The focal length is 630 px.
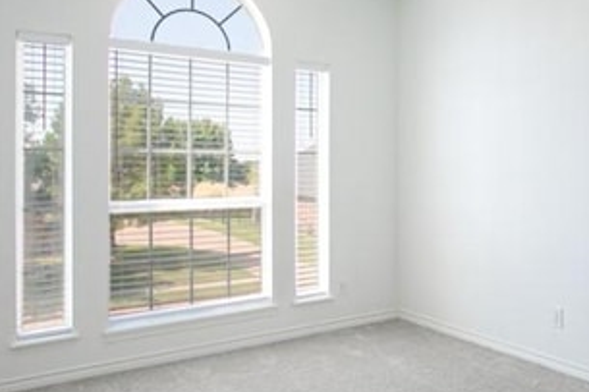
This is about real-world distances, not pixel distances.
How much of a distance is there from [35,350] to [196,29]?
2307mm

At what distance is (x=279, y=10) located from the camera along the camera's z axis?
15.8 ft

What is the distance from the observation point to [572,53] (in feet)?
12.0

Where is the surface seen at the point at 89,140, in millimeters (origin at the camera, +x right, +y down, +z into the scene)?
(-1231, -354, 4229)

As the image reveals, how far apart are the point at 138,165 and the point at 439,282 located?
2.39 metres

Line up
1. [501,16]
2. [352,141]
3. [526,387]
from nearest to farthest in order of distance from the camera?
1. [526,387]
2. [501,16]
3. [352,141]

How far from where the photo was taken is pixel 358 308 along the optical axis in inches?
205

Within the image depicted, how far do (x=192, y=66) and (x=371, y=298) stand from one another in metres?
2.32

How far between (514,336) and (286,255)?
5.91ft

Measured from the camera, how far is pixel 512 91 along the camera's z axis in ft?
13.5

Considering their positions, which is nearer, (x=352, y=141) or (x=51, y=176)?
(x=51, y=176)

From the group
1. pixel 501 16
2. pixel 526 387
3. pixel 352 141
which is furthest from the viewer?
pixel 352 141

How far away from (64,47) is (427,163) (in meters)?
2.68

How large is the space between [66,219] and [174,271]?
2.66ft

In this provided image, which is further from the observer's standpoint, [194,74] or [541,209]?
[194,74]

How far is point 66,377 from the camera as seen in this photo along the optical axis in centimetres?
421

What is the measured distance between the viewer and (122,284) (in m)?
4.49

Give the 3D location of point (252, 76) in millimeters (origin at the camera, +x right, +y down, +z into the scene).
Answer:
(-292, -905, 4863)

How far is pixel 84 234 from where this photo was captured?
423 cm

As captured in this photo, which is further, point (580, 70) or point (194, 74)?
point (194, 74)

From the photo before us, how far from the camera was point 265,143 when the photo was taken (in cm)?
488

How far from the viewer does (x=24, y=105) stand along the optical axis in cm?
411

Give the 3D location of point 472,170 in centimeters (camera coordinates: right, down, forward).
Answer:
(133, -19, 455)
